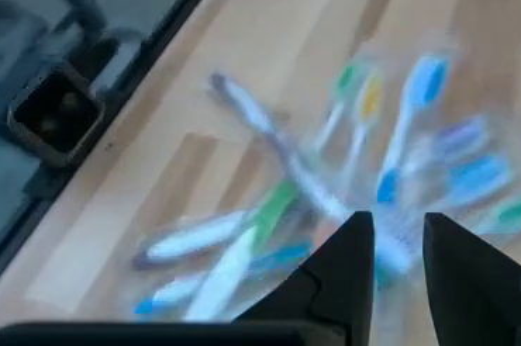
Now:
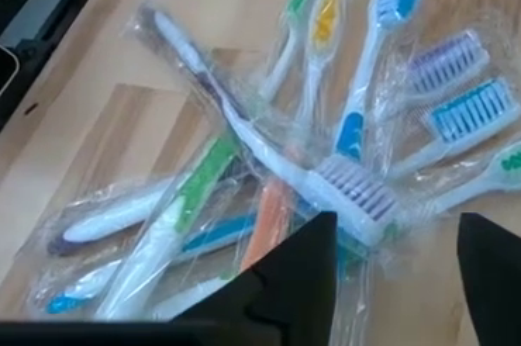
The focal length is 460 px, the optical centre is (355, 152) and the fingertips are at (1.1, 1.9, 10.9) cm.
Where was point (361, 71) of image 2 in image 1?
[395, 138]
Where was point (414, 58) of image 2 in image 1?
[436, 131]
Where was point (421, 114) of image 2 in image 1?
[441, 173]
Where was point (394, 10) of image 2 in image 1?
[423, 97]
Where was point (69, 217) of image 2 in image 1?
[152, 238]
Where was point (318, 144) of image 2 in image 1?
[362, 190]
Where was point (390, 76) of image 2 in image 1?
[418, 145]
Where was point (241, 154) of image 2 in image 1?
[300, 196]
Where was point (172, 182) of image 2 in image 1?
[243, 215]
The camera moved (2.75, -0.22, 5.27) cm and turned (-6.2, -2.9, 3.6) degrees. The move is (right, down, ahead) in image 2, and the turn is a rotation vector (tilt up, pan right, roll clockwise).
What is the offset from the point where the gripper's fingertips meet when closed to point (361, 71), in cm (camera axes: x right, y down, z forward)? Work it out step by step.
Match in image 1: (395, 138)
Lens distortion: small
Without the rotation = (395, 138) rotated by (6.2, 2.9, -3.6) degrees = (417, 84)
Disparity in x = 417 − 361 = 56 px
Pixels from centre = 417 − 355 = 62 px
Depth = (focal length × move right − pixels from centre × move ahead) / disparity = (460 × 2.75 − 62 × 5.27) / 56 = (1265 − 326.74) / 56 = 938.26 / 56 = 16.8 cm
Right of the camera = (x − centre x) × depth / focal length = (361 − 355) × 16.8 / 460 = 0.2 cm
Down from the camera = (y − centre y) × depth / focal length = (71 − 152) × 16.8 / 460 = -3.0 cm
From the fingertips = (right, down, depth) − fingertips = (0.2, -3.0, 16.8) − (1.1, 1.9, 10.9) = (-0.9, -4.9, 5.9) cm
Is that point where the fingertips would close? no
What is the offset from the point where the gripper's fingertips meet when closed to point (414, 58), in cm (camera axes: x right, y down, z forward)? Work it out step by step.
Match in image 1: (436, 131)
Lens distortion: small
Without the rotation = (436, 131) rotated by (6.2, 2.9, -3.6) degrees = (458, 74)
Disparity in x = 458 − 414 = 44 px
Pixels from centre = 458 − 355 = 103 px
Depth = (focal length × move right − pixels from centre × move ahead) / disparity = (460 × 2.75 − 103 × 5.27) / 44 = (1265 − 542.81) / 44 = 722.19 / 44 = 16.4 cm
Right of the camera = (x − centre x) × depth / focal length = (414 − 355) × 16.4 / 460 = 2.1 cm
Down from the camera = (y − centre y) × depth / focal length = (58 − 152) × 16.4 / 460 = -3.4 cm
From the fingertips = (right, down, depth) − fingertips = (2.1, -3.4, 16.4) − (1.1, 1.9, 10.9) = (1.0, -5.3, 5.5) cm
Is that point where the fingertips would close? no
